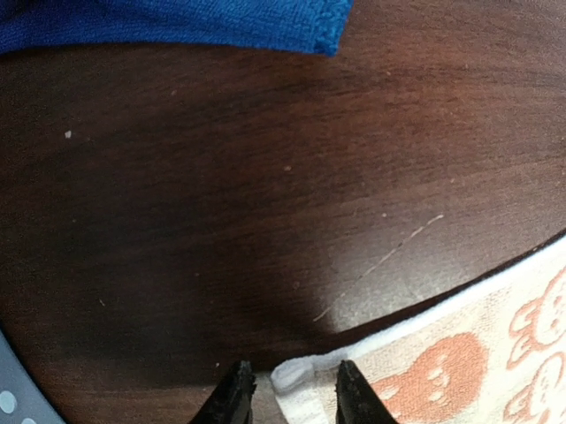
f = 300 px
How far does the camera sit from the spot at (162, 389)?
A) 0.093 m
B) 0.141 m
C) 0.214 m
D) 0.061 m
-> A
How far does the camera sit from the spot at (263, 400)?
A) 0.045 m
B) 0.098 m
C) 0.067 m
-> B
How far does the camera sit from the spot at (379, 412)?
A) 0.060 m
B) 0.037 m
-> A
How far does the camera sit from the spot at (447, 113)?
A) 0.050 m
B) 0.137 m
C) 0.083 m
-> C
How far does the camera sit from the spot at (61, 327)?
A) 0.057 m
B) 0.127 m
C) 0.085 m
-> C
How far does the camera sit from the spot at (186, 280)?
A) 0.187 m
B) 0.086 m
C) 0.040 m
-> B
